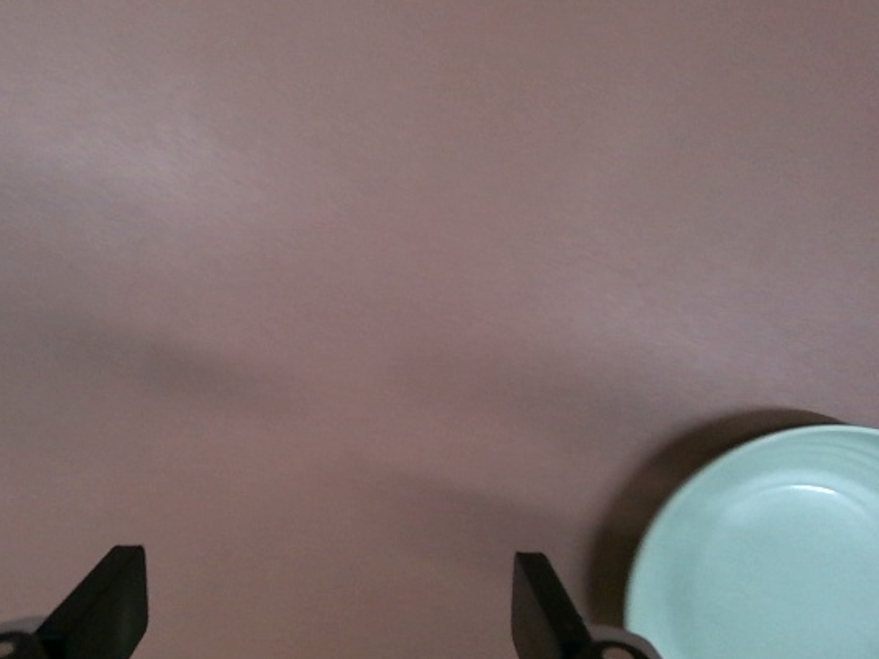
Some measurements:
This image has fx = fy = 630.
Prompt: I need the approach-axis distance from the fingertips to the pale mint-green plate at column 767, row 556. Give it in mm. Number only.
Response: 167

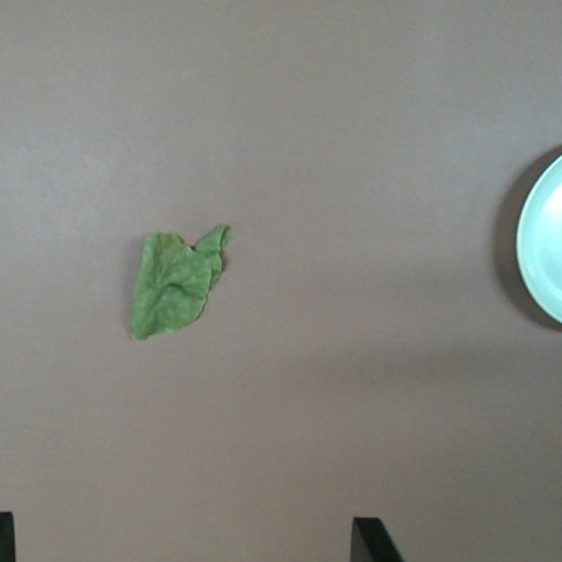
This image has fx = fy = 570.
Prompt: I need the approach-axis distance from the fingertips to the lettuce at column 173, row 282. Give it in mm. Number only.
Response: 430

